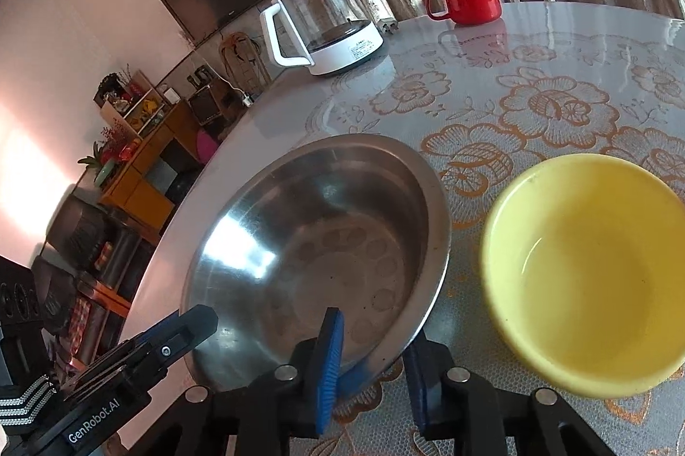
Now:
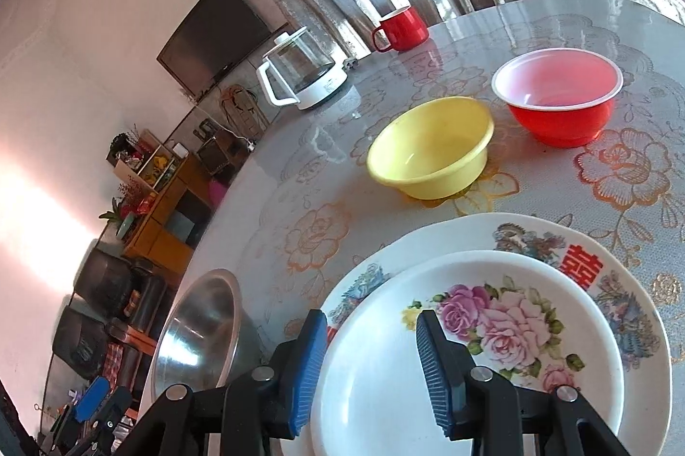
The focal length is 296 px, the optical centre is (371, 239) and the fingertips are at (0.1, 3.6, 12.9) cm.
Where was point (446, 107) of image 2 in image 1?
[607, 173]
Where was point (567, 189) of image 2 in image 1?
out of view
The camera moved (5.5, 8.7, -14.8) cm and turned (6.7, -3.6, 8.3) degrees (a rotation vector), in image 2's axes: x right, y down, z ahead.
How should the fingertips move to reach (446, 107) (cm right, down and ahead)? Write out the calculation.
In image 1: (607, 173)
Lens distortion: too large to triangulate
Depth by eye ≈ 25.5 cm
Right of the camera ≈ 7.1 cm
Down from the camera ≈ -12.5 cm
Offset = (right, down, depth) - fingertips = (7.1, -12.5, 25.5) - (0.1, 3.6, 12.9) = (7.0, -16.1, 12.6) cm
Between the fingers? no
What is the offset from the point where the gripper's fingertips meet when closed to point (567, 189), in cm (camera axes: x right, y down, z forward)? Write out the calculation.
In image 1: out of view, so can't triangulate
Depth by eye ≈ 18.0 cm
Right of the camera ≈ 14.3 cm
Down from the camera ≈ -3.6 cm
Offset = (right, down, depth) - fingertips = (14.3, -3.6, 18.0) - (0.1, 3.6, 12.9) = (14.2, -7.2, 5.1) cm
Between the fingers? no
